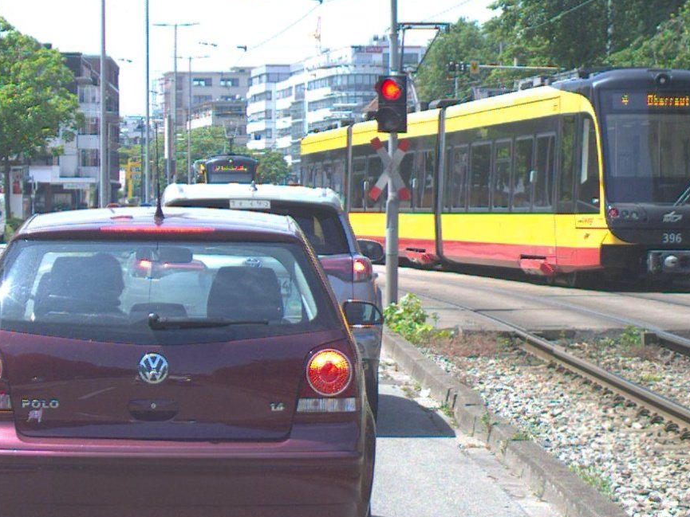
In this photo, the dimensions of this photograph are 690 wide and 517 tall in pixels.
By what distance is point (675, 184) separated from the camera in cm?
4168

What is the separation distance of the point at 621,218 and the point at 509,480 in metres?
26.8

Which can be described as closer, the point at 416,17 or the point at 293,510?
the point at 293,510

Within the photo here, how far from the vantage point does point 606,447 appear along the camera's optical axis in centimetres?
1710

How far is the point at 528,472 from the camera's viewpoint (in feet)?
52.5

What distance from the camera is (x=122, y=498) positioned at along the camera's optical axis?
954 centimetres

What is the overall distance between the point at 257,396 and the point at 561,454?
20.9 feet

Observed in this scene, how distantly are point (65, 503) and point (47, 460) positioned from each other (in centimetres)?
17

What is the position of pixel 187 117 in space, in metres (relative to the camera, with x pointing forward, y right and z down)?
(73.45, -4.24, -3.77)

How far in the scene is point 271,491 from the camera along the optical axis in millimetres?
9534

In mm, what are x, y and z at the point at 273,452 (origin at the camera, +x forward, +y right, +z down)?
(9577, -252, 676)

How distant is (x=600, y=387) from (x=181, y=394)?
13.2 meters

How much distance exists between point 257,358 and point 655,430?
30.4 ft

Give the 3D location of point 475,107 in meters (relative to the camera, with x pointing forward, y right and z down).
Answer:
(54.07, 2.56, -2.95)

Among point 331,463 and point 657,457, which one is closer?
point 331,463

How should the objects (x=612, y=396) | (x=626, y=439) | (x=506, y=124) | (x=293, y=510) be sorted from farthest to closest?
(x=506, y=124)
(x=612, y=396)
(x=626, y=439)
(x=293, y=510)

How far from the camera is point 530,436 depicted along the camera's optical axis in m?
16.6

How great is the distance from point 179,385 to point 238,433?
0.86 ft

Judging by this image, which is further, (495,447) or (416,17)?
(416,17)

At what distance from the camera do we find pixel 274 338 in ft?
31.6

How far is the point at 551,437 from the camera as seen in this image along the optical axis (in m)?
16.6

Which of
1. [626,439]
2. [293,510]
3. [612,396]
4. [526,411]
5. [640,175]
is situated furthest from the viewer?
[640,175]

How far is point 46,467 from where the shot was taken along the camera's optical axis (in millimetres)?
9494
